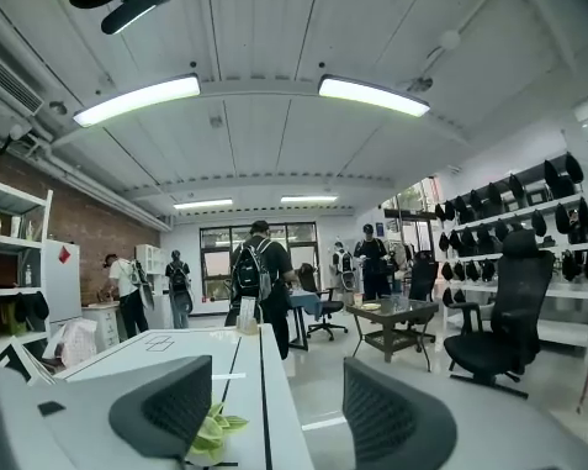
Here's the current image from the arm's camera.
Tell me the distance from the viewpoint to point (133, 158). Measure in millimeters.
About 2209 mm from the camera.
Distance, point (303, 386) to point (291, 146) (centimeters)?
My estimate is 309.8 cm.
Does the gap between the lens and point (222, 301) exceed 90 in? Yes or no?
yes
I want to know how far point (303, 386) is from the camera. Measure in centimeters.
The camera is 132.0 cm from point (303, 386).
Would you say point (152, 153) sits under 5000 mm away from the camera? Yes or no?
yes
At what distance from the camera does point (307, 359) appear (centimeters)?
186.9 cm or so.
